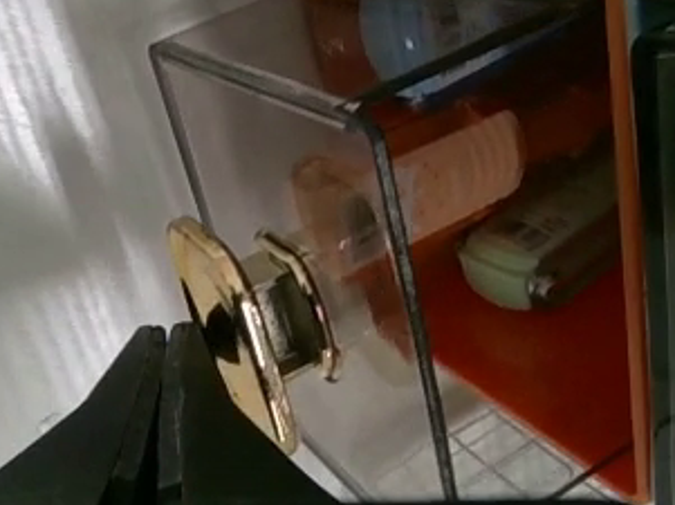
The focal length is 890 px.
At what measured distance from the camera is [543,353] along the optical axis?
0.540 feet

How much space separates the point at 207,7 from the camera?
0.158 metres

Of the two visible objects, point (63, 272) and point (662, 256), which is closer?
point (662, 256)

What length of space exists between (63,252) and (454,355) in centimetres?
7.8

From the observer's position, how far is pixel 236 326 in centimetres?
13.9

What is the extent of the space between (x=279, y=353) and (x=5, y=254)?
0.174ft

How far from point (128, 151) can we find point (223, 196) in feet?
0.065

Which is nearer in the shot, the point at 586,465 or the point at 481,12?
the point at 481,12

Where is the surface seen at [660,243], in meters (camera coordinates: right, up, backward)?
(0.038, 0.001, -0.113)

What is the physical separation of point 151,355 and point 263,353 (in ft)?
0.071

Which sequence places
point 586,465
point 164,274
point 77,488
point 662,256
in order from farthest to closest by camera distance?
1. point 164,274
2. point 586,465
3. point 662,256
4. point 77,488

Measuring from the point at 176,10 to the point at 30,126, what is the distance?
33 millimetres

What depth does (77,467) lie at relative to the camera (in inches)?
3.29

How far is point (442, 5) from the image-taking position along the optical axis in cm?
13.2

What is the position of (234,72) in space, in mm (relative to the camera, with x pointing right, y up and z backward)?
(-16, 28, -136)

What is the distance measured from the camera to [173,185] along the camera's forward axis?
0.166 meters

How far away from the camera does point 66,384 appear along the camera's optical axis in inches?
6.62

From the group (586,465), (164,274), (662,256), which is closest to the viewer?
(662,256)

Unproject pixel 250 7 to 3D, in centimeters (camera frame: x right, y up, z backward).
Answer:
(-1.6, 4.4, -15.8)

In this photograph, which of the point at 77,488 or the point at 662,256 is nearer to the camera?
the point at 77,488

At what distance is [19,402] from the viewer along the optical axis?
0.164 metres

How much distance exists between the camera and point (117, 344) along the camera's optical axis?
17.2 centimetres
